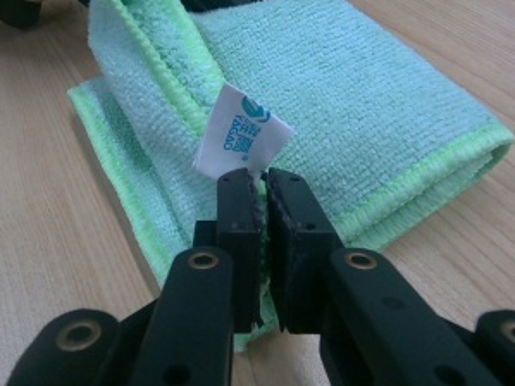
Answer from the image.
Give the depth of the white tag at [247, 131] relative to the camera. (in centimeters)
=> 8.9 cm.
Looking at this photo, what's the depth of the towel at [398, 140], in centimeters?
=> 10.6 cm.
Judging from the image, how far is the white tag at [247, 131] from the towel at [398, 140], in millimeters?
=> 47 mm.
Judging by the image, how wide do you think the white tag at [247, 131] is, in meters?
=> 0.018 m.
